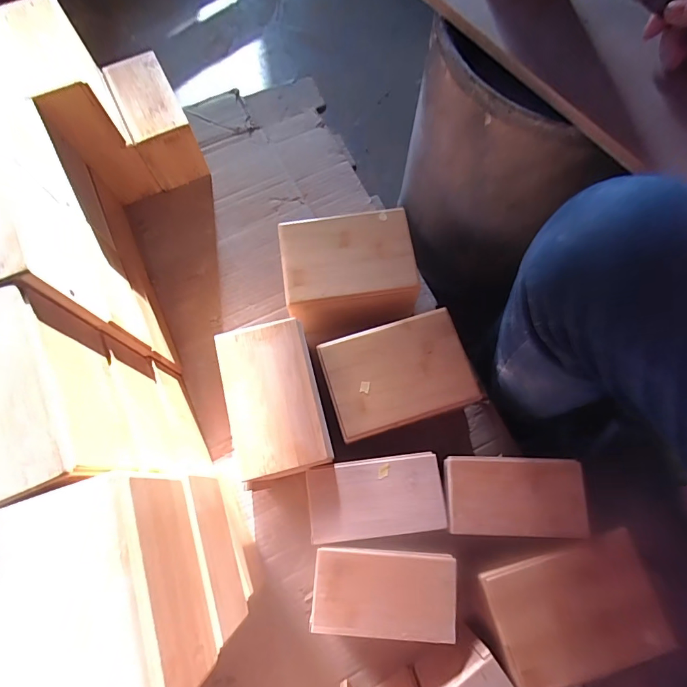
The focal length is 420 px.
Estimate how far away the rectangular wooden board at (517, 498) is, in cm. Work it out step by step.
Endpoints: (445, 496), (586, 500)
Physical span ≈ 15.2 cm
Apparent span = √((586 − 445)² + (500 − 496)²) = 141 px
Distance from the camera = focal length × physical span ÷ apparent span = 420 × 15.2 ÷ 141 = 45.3 cm
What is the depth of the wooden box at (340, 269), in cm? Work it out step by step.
Endpoints: (283, 287), (416, 266)
Physical span ≈ 18.4 cm
Apparent span = √((416 − 283)² + (287 − 266)²) = 135 px
Distance from the camera = focal length × physical span ÷ apparent span = 420 × 18.4 ÷ 135 = 57.2 cm
